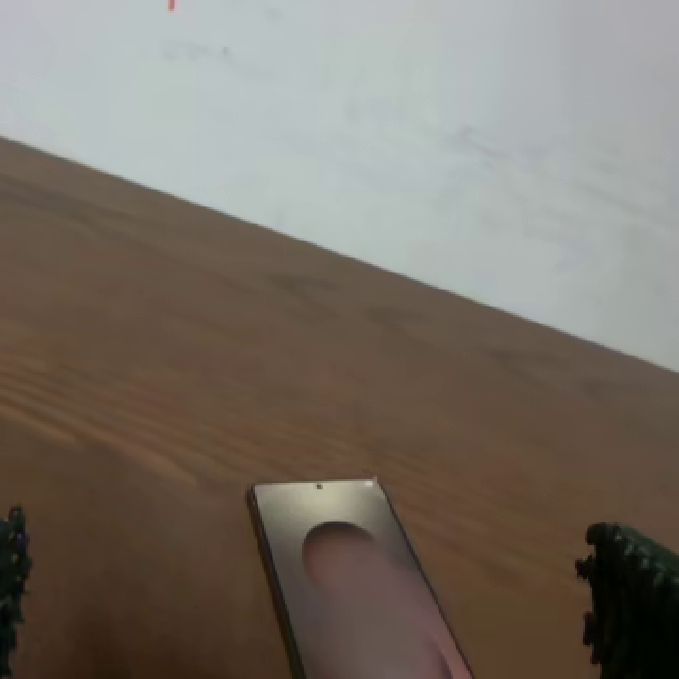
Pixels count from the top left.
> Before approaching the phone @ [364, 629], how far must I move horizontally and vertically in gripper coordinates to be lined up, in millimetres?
right 19 millimetres, down 157 millimetres
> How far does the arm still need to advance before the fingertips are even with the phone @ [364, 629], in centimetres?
11.2 centimetres
